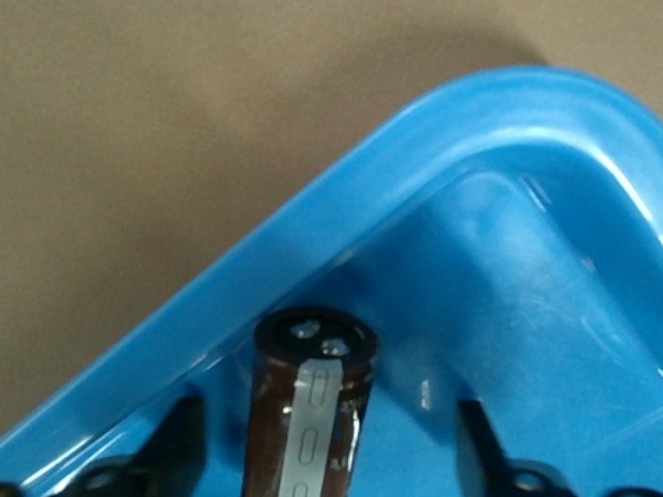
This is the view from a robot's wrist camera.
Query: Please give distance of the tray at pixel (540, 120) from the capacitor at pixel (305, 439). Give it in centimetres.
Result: 8.3 centimetres.
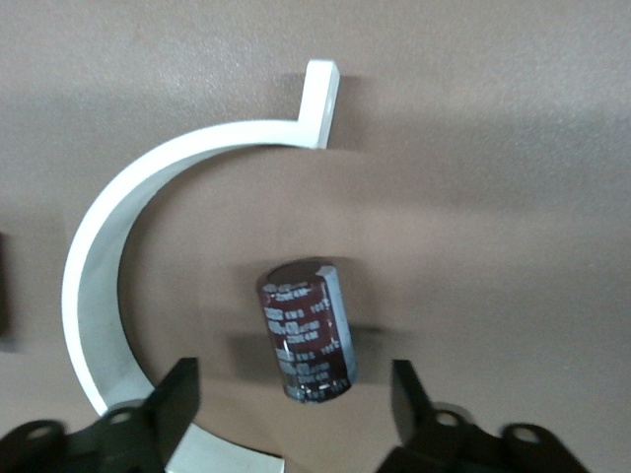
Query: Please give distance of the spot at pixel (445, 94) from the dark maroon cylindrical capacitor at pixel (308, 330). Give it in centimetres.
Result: 9.3 centimetres.
